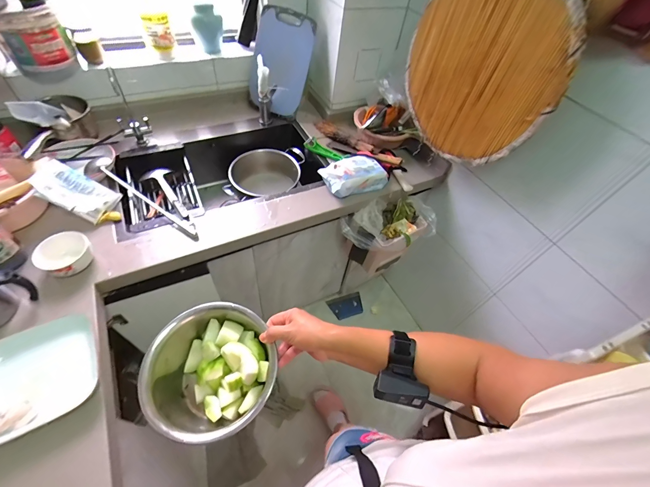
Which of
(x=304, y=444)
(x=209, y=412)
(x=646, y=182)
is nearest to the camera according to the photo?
(x=209, y=412)

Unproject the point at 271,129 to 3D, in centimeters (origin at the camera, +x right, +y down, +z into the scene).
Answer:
(-21.3, -45.1, 117.9)

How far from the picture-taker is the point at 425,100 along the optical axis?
36.42 inches

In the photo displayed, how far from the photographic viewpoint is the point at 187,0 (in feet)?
3.235

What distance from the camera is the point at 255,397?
0.464 meters

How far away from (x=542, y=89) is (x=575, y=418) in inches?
26.92

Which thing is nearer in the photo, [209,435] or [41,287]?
[209,435]

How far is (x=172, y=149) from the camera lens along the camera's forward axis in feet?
3.302

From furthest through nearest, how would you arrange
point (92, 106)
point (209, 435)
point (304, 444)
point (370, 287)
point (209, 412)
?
point (370, 287) > point (304, 444) > point (92, 106) > point (209, 412) > point (209, 435)

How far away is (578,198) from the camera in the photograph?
824 millimetres

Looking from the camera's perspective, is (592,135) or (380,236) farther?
(380,236)

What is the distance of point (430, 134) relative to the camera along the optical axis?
0.960 meters

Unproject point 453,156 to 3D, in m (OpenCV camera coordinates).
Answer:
(0.392, -0.265, 0.907)

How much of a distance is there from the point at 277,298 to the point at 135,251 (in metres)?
0.624

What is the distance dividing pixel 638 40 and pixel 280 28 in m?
0.966

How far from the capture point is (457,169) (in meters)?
0.964

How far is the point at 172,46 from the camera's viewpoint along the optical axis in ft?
3.337

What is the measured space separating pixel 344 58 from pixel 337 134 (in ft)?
0.824

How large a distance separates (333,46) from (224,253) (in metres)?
0.794

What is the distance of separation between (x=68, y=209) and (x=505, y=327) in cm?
136.9

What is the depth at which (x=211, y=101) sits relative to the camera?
48.08 inches

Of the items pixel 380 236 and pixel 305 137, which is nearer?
pixel 380 236

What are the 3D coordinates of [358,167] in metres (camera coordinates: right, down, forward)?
(0.103, -0.230, 0.905)
